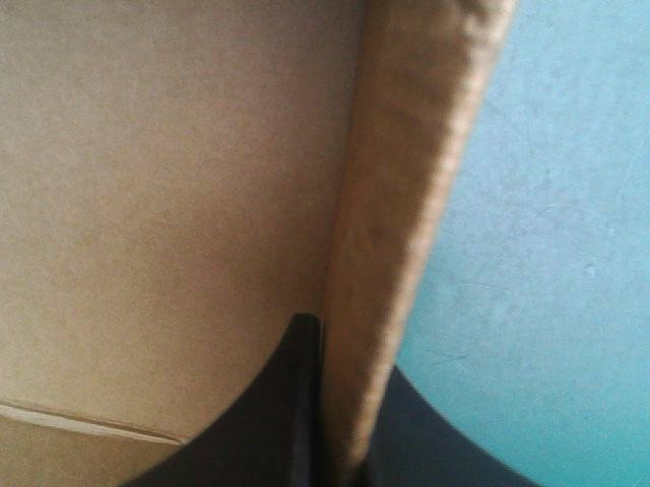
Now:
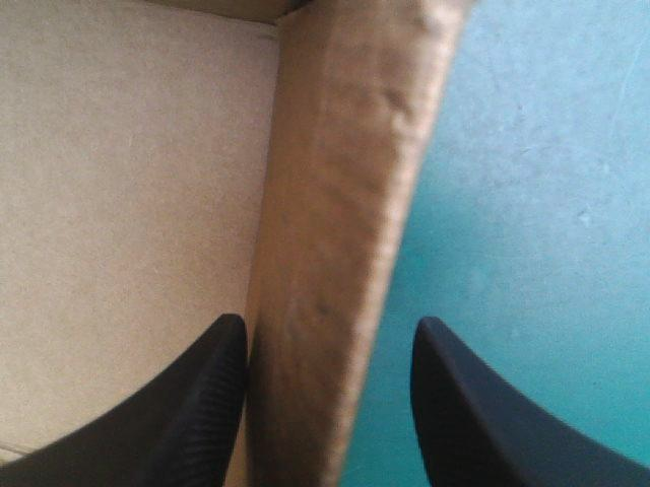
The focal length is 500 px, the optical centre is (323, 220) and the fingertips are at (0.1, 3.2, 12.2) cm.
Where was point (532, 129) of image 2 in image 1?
[556, 190]
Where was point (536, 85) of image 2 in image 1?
[563, 156]
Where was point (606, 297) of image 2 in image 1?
[602, 340]
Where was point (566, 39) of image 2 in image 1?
[589, 123]
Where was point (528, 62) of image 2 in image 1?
[558, 137]
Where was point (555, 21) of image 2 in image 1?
[582, 109]
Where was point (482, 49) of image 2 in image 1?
[523, 121]
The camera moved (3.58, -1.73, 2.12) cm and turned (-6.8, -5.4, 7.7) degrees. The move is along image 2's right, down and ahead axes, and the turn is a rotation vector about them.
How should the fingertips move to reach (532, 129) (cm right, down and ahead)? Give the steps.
Match in image 1: (556, 190)
Lens distortion: small
Without the rotation = (556, 190) rotated by (6.8, 5.4, -7.7) degrees = (610, 90)
Shift in x = 610 - 532 = 78 px
Pixels from centre = 610 - 323 = 287 px
Depth = (focal length * move right - pixels from centre * move ahead) / shift = (500 * 3.58 - 287 * 2.12) / 78 = (1790 - 608.44) / 78 = 1181.56 / 78 = 15.1 cm
Right of the camera = (x - centre x) * depth / focal length = (532 - 323) * 15.1 / 500 = 6.3 cm
Down from the camera = (y - centre y) * depth / focal length = (129 - 220) * 15.1 / 500 = -2.7 cm
From the fingertips = (right, down, depth) - fingertips = (6.3, -2.7, 15.1) - (0.1, 3.2, 12.2) = (6.2, -5.9, 2.9) cm
Is that point where the fingertips would close? no
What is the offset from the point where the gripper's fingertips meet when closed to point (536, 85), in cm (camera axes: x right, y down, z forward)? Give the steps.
Match in image 1: (563, 156)
Lens distortion: small
Without the rotation = (563, 156) rotated by (6.8, 5.4, -7.7) degrees = (615, 52)
Shift in x = 615 - 536 = 79 px
Pixels from centre = 615 - 323 = 292 px
Depth = (focal length * move right - pixels from centre * move ahead) / shift = (500 * 3.58 - 292 * 2.12) / 79 = (1790 - 619.04) / 79 = 1170.96 / 79 = 14.8 cm
Right of the camera = (x - centre x) * depth / focal length = (536 - 323) * 14.8 / 500 = 6.3 cm
Down from the camera = (y - centre y) * depth / focal length = (85 - 220) * 14.8 / 500 = -4.0 cm
From the fingertips = (right, down, depth) - fingertips = (6.3, -4.0, 14.8) - (0.1, 3.2, 12.2) = (6.2, -7.2, 2.6) cm
Is that point where the fingertips would close? no
